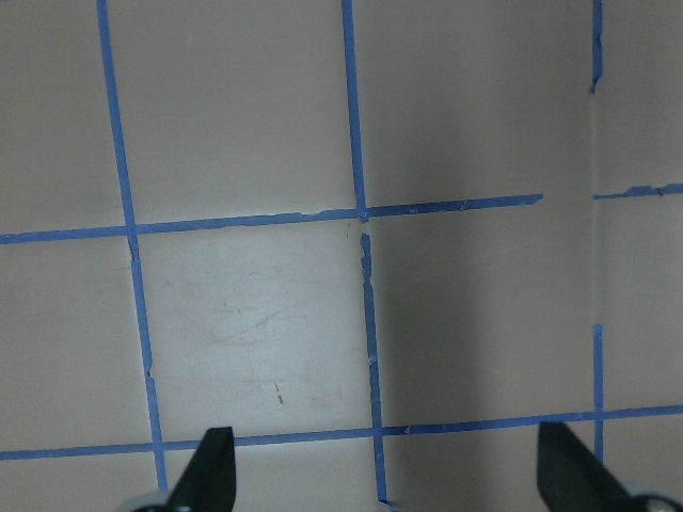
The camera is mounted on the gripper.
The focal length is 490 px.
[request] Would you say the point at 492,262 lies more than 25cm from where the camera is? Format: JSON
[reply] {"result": true}
